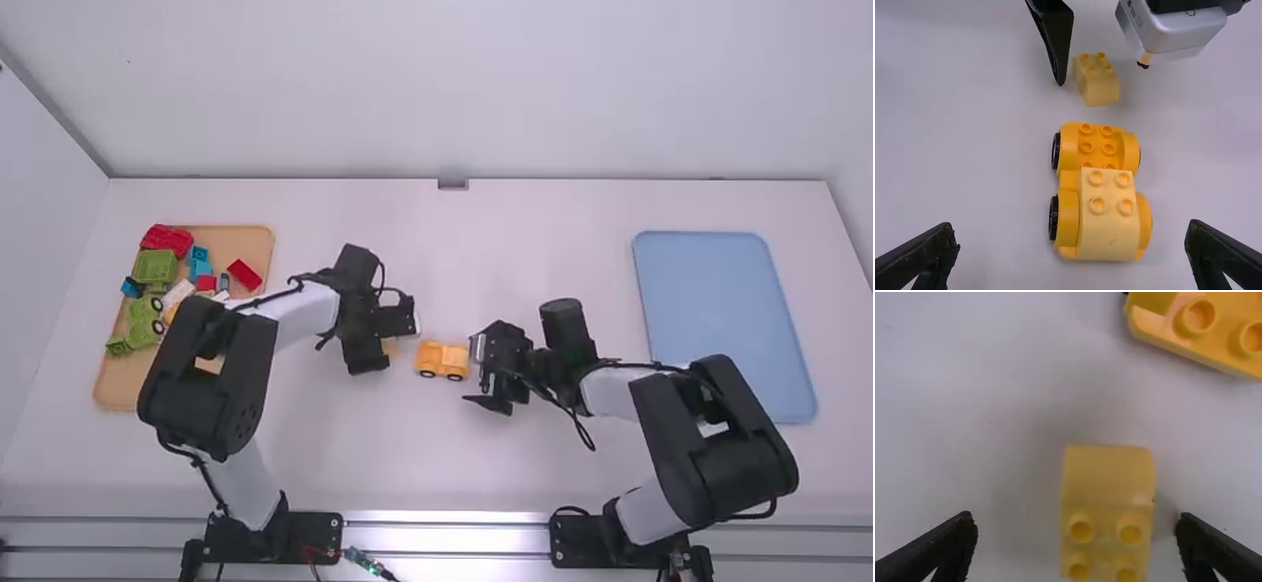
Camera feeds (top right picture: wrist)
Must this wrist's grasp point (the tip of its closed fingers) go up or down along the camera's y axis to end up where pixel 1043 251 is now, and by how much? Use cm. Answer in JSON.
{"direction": "down", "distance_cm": 3.1}

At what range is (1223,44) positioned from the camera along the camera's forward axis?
31.7 cm

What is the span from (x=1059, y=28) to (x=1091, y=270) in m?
0.16

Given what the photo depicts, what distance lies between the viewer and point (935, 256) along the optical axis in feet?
0.27

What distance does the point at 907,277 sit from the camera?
6.9cm

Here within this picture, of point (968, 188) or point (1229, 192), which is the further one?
point (1229, 192)

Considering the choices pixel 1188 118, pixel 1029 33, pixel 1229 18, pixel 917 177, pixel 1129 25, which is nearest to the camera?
pixel 1129 25

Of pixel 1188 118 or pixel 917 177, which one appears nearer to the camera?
pixel 917 177

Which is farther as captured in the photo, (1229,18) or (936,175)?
(1229,18)

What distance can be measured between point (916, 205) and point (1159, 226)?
6.55 inches

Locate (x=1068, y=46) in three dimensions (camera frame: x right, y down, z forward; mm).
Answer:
(0, -77, 178)

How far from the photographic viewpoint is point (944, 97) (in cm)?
20.1

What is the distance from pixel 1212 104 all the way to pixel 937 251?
0.27m

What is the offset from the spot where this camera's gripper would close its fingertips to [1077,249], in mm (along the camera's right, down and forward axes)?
(4, 21, 35)

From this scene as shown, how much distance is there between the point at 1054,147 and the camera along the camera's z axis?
17.2 cm

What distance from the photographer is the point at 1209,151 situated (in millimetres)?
215

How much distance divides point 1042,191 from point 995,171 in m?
0.04

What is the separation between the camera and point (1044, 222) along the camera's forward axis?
15.9cm

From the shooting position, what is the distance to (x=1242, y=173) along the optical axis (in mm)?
207

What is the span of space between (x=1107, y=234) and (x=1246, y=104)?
239 millimetres

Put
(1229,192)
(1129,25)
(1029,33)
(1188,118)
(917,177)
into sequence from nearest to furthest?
(1129,25) → (917,177) → (1229,192) → (1188,118) → (1029,33)

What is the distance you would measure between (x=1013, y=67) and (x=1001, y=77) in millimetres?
17

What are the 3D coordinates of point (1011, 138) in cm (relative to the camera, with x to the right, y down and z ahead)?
(-4.6, -0.7, 19.0)

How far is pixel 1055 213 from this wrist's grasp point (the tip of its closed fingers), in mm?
42

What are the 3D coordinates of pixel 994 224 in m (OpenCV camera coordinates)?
(-0.049, 0.049, 0.154)

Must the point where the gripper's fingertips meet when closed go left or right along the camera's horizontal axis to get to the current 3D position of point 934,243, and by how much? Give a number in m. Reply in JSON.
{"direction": "left", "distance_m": 0.047}

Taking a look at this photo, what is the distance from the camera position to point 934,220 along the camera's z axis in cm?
14.9
